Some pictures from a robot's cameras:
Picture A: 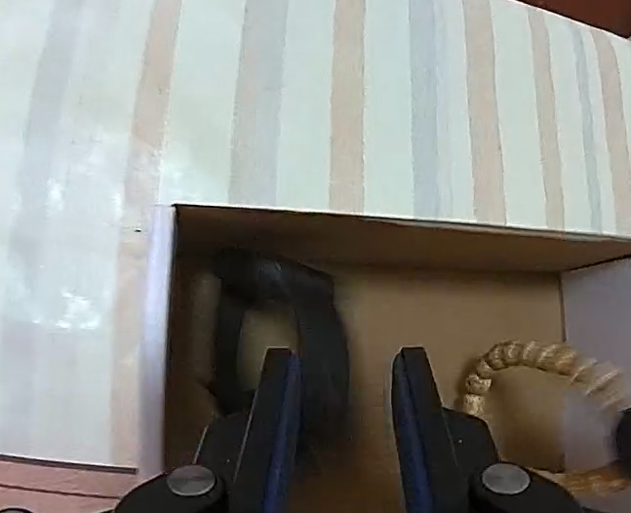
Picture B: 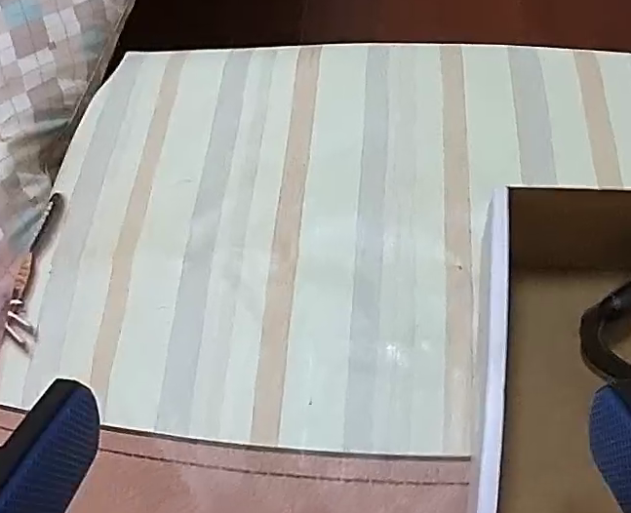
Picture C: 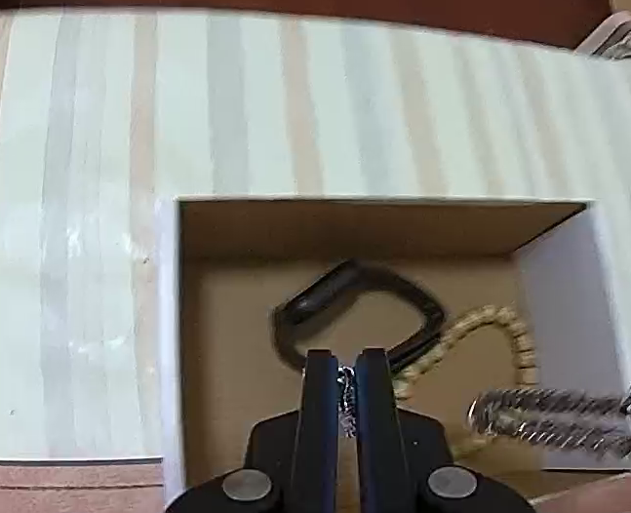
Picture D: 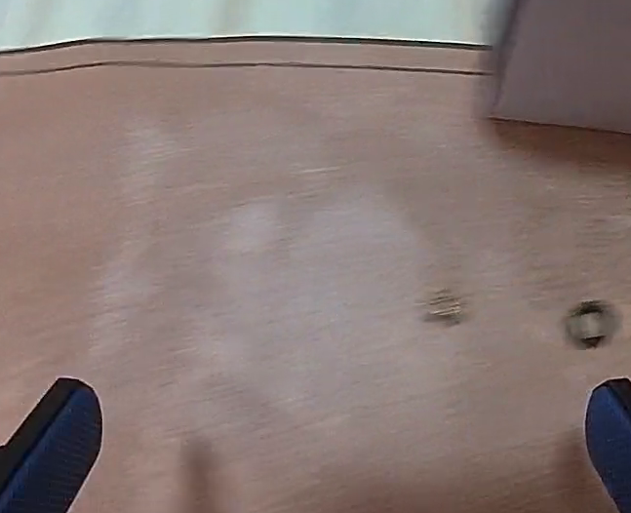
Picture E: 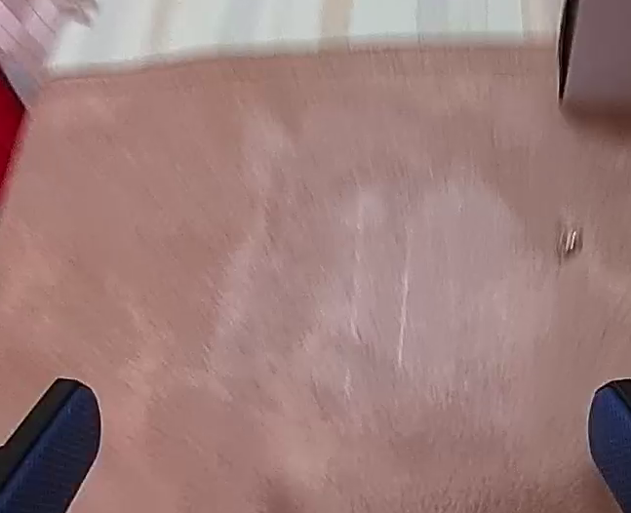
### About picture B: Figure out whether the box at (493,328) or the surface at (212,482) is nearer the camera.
The box at (493,328) is the nearer one.

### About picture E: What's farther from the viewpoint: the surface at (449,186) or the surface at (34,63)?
Looks like the surface at (34,63).

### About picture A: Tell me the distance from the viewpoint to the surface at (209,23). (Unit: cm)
The surface at (209,23) sits about 23.3 centimetres away.

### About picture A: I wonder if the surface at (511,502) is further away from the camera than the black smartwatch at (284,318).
no

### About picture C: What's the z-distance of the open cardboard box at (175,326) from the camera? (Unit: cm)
18.7 centimetres, roughly.

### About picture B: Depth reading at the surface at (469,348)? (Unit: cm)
The depth is 25.7 centimetres.

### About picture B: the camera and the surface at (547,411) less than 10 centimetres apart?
no

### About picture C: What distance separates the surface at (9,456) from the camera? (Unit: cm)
Roughly 22.4 centimetres from the viewpoint.

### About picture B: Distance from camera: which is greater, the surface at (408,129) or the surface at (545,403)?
Looks like the surface at (408,129).

